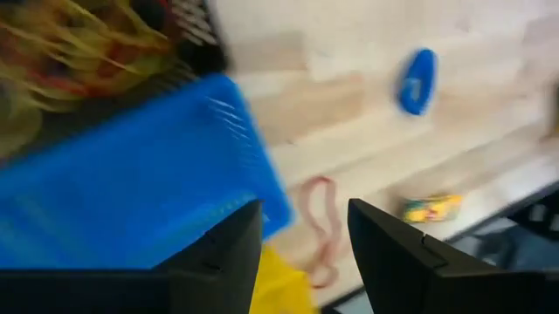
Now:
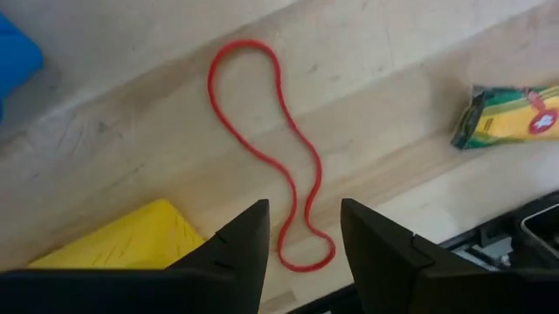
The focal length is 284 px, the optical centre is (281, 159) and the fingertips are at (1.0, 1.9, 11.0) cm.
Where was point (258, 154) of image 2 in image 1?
[314, 225]
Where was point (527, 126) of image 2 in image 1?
[424, 216]
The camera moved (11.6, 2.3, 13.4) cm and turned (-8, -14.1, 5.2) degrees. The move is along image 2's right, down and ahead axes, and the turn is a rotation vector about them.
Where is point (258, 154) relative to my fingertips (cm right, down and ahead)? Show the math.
Match in image 1: (314, 225)
Lens distortion: small
Without the rotation = (314, 225) rotated by (8, 14.1, -5.2) degrees = (391, 180)
Shift in x = 391 − 258 = 133 px
Pixels from centre = 391 − 281 = 110 px
Depth = (focal length × move right − pixels from centre × move ahead) / shift = (284 × 11.6 − 110 × 13.4) / 133 = (3294.4 − 1474) / 133 = 1820.4 / 133 = 13.7 cm
Right of the camera = (x − centre x) × depth / focal length = (258 − 281) × 13.7 / 284 = -1.1 cm
Down from the camera = (y − centre y) × depth / focal length = (154 − 159) × 13.7 / 284 = -0.2 cm
From the fingertips = (right, down, depth) − fingertips = (-1.1, -0.2, 13.7) − (1.0, 1.9, 11.0) = (-2.1, -2.1, 2.7) cm
Between the fingers? no
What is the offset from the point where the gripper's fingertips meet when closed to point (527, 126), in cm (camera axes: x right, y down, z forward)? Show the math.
Match in image 1: (424, 216)
Lens distortion: small, but there's too little parallax to triangulate reliably
Estimated depth ≈ 14.1 cm
Right of the camera ≈ 12.4 cm
Down from the camera ≈ -1.7 cm
From the fingertips = (right, down, depth) − fingertips = (12.4, -1.7, 14.1) − (1.0, 1.9, 11.0) = (11.4, -3.6, 3.1) cm
Between the fingers? no
